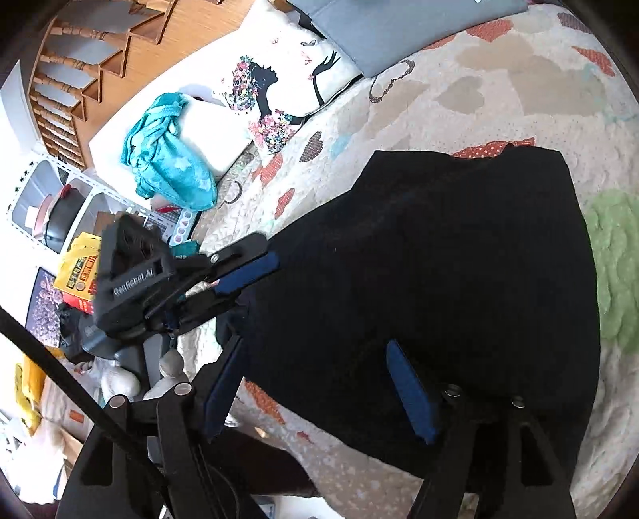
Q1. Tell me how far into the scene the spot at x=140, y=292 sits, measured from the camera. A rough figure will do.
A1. About 12 centimeters from the camera.

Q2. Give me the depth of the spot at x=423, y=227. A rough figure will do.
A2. It's 13 centimeters away.

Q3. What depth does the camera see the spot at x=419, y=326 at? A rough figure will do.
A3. I'd estimate 12 centimeters.

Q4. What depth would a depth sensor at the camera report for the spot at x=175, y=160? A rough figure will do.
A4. Estimated at 63 centimeters.

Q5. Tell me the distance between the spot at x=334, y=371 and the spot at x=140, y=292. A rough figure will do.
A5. Straight line: 14 centimeters.

